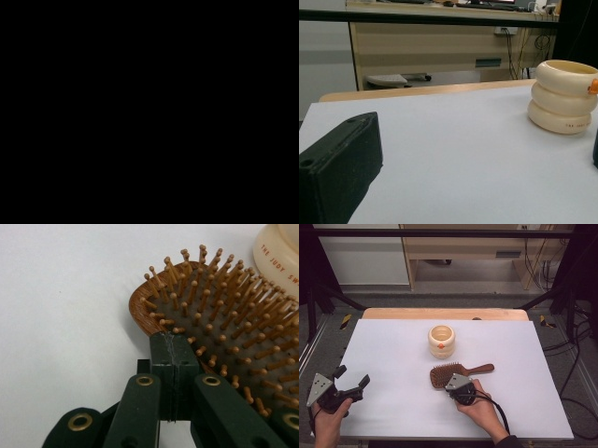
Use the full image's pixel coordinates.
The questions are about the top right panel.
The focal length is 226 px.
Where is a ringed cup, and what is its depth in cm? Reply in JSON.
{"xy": [565, 96], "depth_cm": 33.3}
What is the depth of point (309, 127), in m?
0.32
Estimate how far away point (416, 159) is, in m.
0.27
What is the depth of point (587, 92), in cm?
32.2
